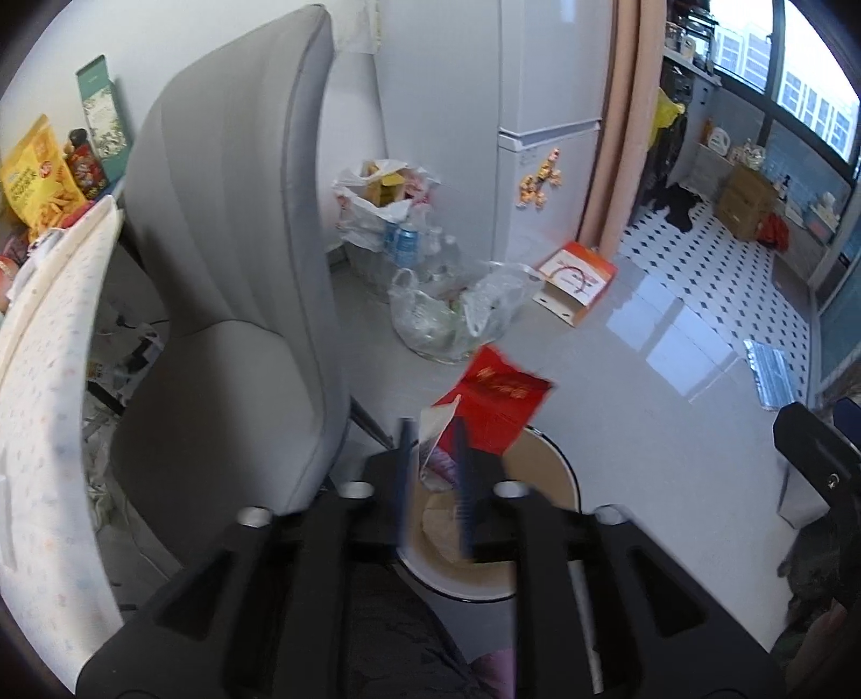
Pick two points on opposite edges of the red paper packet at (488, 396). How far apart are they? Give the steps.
True size ≈ 4.4 cm
Endpoints: (463, 375), (524, 426)
Apparent size = √((524 − 463)² + (426 − 375)²) = 80 px
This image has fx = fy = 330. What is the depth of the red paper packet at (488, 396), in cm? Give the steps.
Distance from the camera = focal length × true size ÷ apparent size = 330 × 4.4 ÷ 80 = 18.2 cm
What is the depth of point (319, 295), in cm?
28.4
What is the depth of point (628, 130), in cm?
69.4
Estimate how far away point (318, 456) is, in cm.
39.7
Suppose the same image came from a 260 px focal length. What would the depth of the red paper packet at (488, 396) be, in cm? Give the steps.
Distance from the camera = focal length × true size ÷ apparent size = 260 × 4.4 ÷ 80 = 14.3 cm
